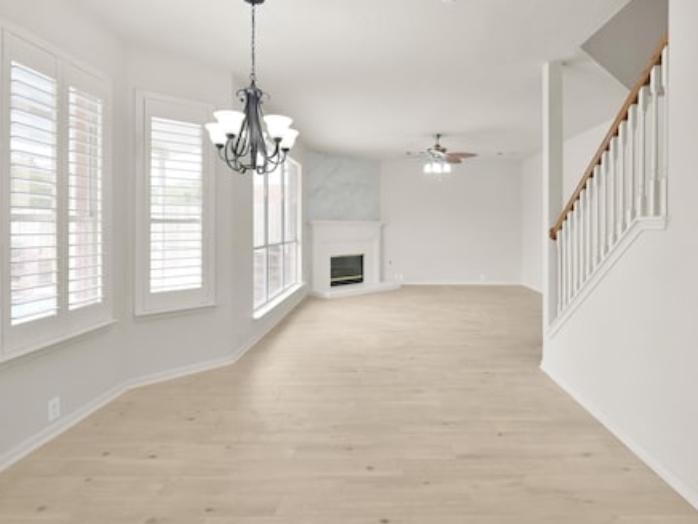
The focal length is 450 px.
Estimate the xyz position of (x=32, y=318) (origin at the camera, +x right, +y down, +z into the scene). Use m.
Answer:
(-1.90, 0.33, 2.97)

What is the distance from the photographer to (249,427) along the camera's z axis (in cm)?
314

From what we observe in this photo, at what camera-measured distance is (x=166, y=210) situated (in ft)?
13.1

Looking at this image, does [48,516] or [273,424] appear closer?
[48,516]

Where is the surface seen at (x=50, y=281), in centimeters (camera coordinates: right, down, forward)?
(-189, 12, 309)

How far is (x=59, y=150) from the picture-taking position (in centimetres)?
307

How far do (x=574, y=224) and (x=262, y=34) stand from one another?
113 inches

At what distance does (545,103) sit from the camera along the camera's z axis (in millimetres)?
3945

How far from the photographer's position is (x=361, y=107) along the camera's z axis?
5.64 m

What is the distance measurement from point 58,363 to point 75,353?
16 cm

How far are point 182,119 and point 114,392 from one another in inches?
90.6

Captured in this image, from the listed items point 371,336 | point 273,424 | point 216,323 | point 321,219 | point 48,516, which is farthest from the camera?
point 321,219

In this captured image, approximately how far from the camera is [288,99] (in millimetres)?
5267

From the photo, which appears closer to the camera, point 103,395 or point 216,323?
point 103,395

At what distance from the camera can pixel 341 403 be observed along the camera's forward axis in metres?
3.51

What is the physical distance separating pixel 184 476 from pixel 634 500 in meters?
2.31

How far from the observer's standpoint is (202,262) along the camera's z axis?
4.24 meters

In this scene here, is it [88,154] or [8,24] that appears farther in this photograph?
[88,154]

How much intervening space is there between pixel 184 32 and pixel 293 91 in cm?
160

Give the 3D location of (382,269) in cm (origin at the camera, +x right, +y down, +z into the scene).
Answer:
(81, 14, 1026)

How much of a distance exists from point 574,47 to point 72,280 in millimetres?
4184

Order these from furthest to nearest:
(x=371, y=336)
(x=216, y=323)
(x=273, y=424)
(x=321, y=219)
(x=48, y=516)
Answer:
(x=321, y=219), (x=371, y=336), (x=216, y=323), (x=273, y=424), (x=48, y=516)

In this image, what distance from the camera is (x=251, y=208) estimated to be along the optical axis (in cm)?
483
